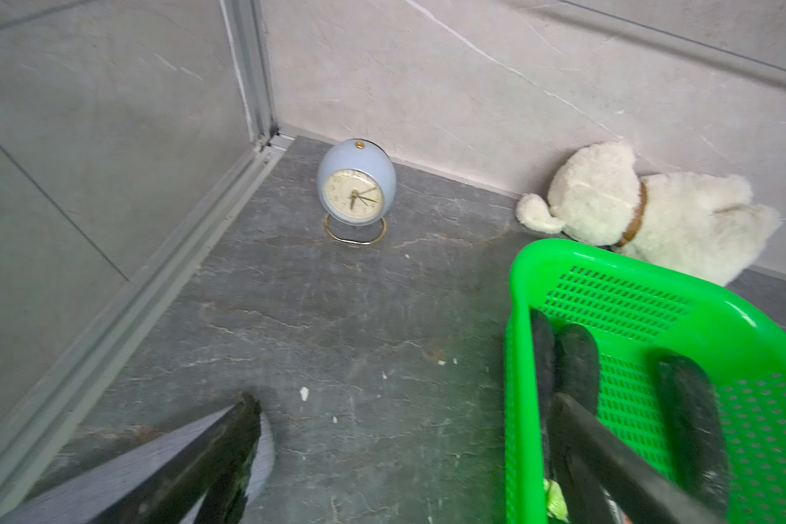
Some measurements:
Prompt: Which side of the frame should the arm head for if it wants to touch the white plush toy at (x=680, y=221): right or left?
Response: Right

Prompt: In a 180-degree rotated copy of this photo, is the gripper to the left of the white plush toy at (x=680, y=221)?
Response: No

